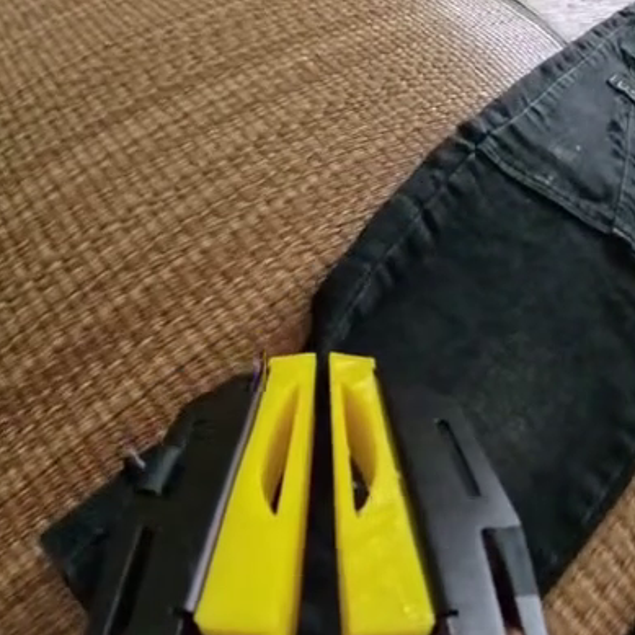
The camera sees pixel (601, 268) at a depth of 0.221 m.
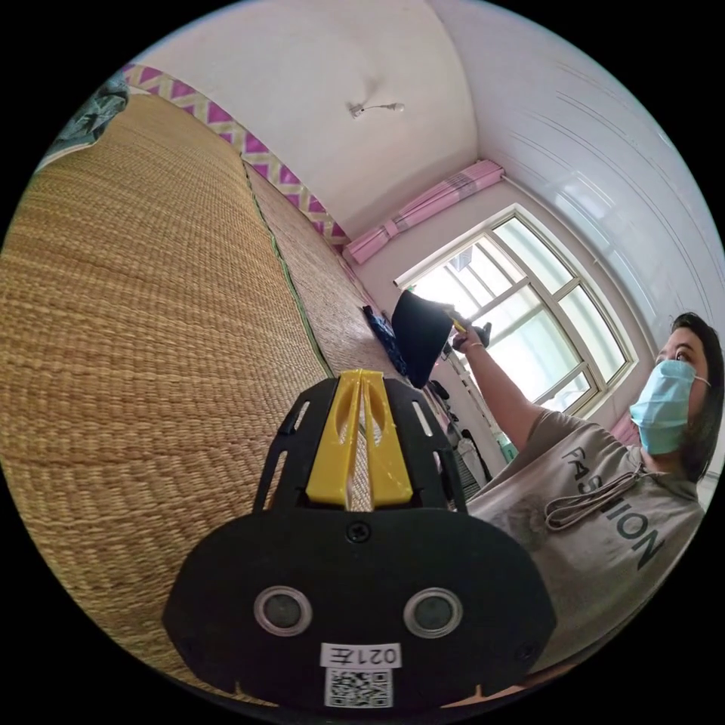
The camera sees pixel (294, 326) at a depth of 0.294 m.
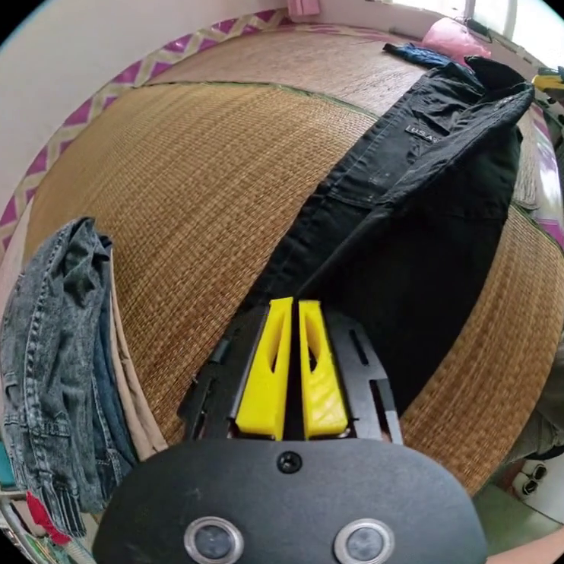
The camera sees pixel (339, 152) at a depth of 0.252 m.
